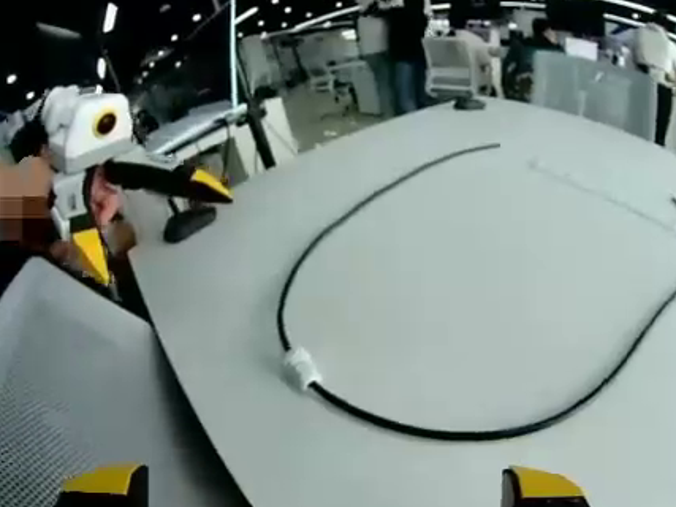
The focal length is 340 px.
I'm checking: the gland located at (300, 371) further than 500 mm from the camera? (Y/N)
N.
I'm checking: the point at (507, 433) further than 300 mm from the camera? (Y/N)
N.
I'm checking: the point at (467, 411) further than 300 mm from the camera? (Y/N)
N.
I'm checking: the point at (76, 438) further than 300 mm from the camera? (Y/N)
N.
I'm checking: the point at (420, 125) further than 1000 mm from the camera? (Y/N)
N.
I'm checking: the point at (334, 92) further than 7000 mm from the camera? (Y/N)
N.
